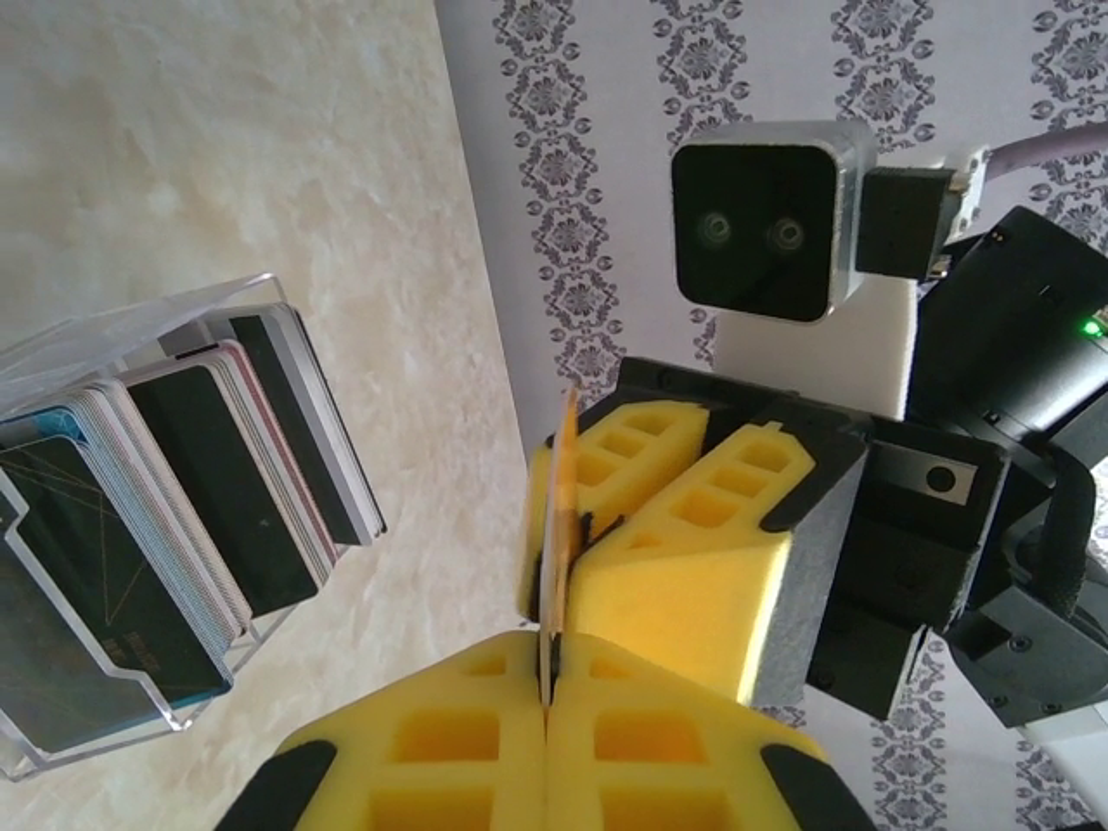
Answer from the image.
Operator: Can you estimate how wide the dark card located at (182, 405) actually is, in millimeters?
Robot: I'd put it at 20 millimeters.
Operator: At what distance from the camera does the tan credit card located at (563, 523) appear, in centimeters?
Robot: Maybe 10.8 centimeters.
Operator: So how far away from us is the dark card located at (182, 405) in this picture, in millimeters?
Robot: Estimated at 187 millimeters.
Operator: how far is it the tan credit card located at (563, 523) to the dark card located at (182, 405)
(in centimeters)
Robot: Looks like 13.1 centimeters.
